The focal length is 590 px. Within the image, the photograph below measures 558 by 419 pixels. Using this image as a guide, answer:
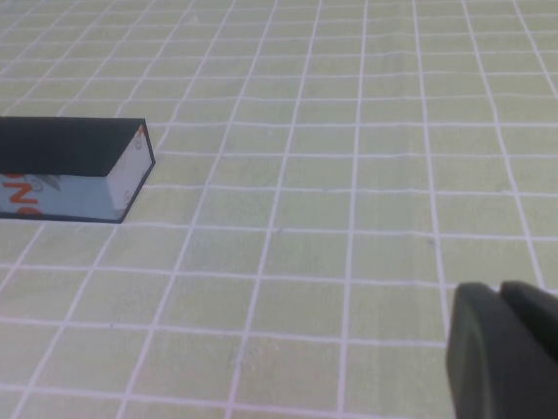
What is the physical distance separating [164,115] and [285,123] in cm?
9.8

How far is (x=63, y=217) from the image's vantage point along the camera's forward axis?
1.209ft

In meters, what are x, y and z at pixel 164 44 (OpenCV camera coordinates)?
(-0.110, -0.159, 0.569)

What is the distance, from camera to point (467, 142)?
40.3cm

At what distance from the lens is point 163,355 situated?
0.283 meters

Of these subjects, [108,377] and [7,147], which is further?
[7,147]

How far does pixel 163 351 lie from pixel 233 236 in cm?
8.6

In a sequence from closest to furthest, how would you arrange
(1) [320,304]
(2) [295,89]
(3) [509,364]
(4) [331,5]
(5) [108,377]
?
1. (3) [509,364]
2. (5) [108,377]
3. (1) [320,304]
4. (2) [295,89]
5. (4) [331,5]

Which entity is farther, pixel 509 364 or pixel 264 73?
pixel 264 73

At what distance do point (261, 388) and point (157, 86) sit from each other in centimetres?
31.5

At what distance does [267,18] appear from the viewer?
604 millimetres

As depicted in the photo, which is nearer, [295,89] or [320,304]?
[320,304]

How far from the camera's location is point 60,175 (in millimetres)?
345

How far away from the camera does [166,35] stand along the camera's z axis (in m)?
0.586

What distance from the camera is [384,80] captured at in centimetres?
48.0

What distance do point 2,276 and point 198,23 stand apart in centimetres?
36.3

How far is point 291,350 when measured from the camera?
280 mm

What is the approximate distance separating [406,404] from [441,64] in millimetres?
325

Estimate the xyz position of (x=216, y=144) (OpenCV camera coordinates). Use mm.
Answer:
(-45, -47, 424)

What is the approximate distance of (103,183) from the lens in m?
0.344

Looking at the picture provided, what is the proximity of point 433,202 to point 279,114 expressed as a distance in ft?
0.487

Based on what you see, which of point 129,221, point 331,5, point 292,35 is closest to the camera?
point 129,221

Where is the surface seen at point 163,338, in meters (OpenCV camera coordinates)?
(-0.057, 0.064, 0.291)
